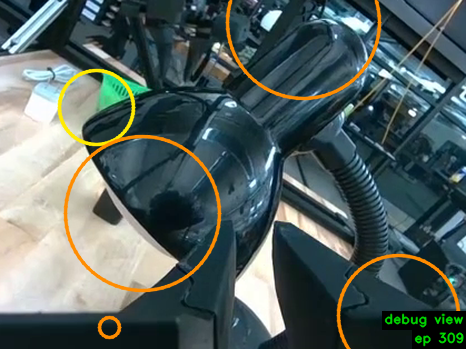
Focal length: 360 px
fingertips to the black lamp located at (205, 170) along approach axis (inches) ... 3.2
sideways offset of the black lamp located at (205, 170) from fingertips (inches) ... left 0.9
